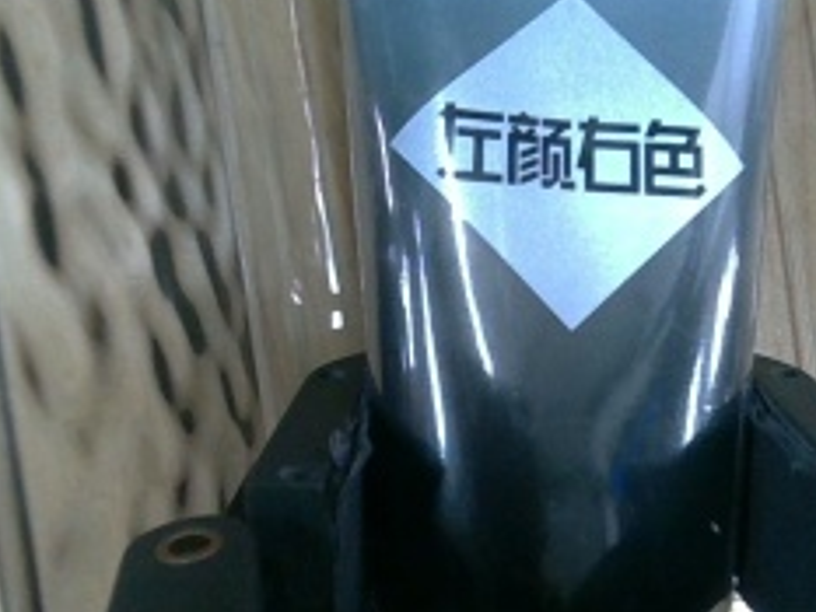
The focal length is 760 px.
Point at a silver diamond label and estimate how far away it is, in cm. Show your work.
Position in the image: (576, 162)
Edges: (482, 62), (657, 248)
Size in the image = sqrt((657 - 482)^2 + (248 - 62)^2) = 255 px
Real size: about 2.4 cm
Depth = focal length * real size / size in the image = 760 * 2.4 / 255 = 7.2 cm
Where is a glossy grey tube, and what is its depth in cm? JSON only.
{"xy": [562, 78], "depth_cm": 7.2}
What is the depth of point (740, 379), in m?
0.083
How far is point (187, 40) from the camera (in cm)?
12.9
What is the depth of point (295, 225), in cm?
14.3
